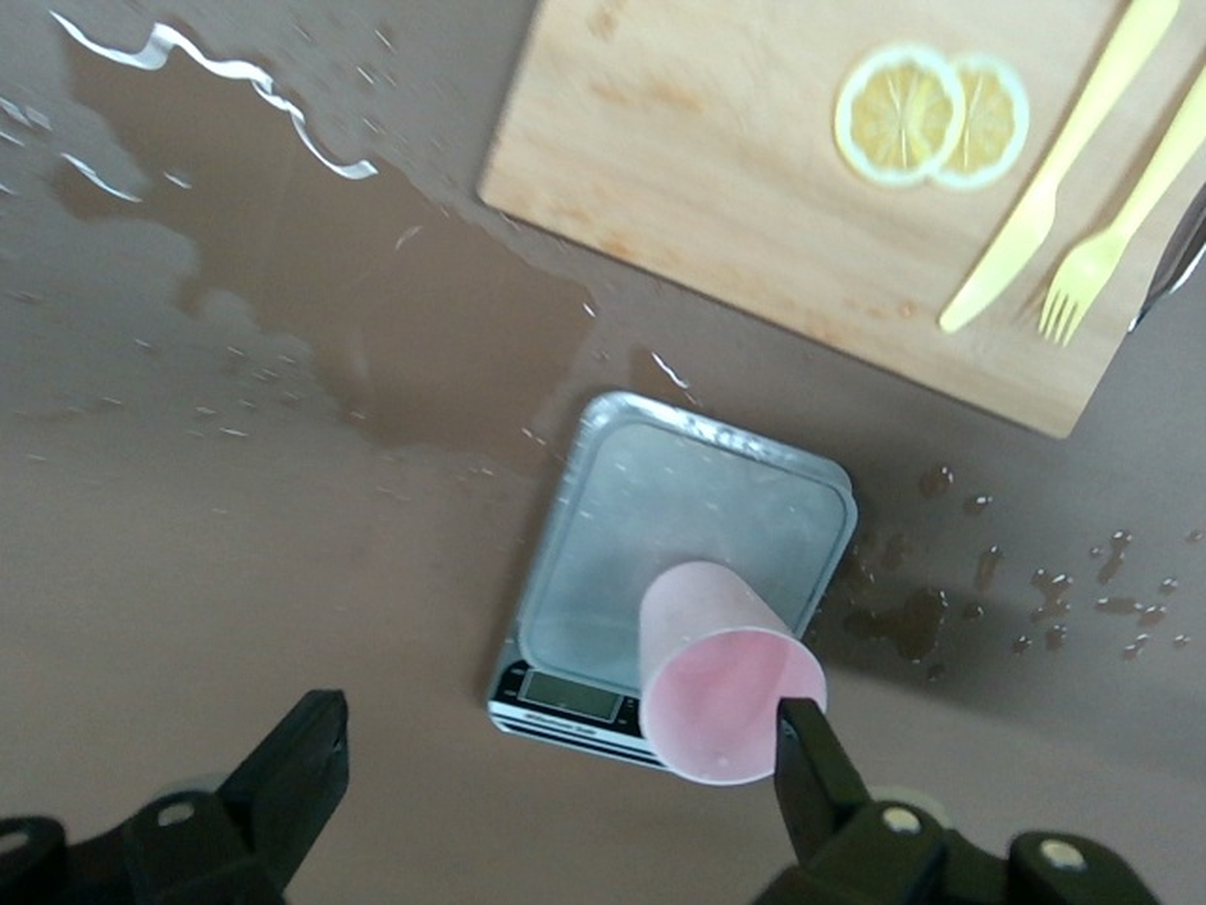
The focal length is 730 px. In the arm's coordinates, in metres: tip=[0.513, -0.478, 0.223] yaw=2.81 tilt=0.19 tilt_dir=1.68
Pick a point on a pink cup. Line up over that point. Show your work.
Pink cup: at (698, 736)
Spot straight below the gripper: (552, 465)
Offset right in the image ~ 0.054 m
Offset up in the image ~ -0.084 m
Image right, in the arm's axes = (cos(yaw), sin(yaw)) = (cos(2.81), sin(2.81)) = (-0.946, 0.326)
Image up, in the arm's axes = (-sin(yaw), cos(yaw)) = (-0.326, -0.946)
Move = offset right * image right + offset up * image up = 0.054 * (-0.946, 0.326) + (-0.084) * (-0.326, -0.946) = (-0.024, 0.097) m
New position = tip + move = (0.513, -0.478) + (-0.024, 0.097) = (0.489, -0.381) m
Length of the move = sqrt((-0.024)**2 + 0.097**2) = 0.100 m
Lined up to begin with (within 0.02 m)? 0.100 >= 0.02, so no
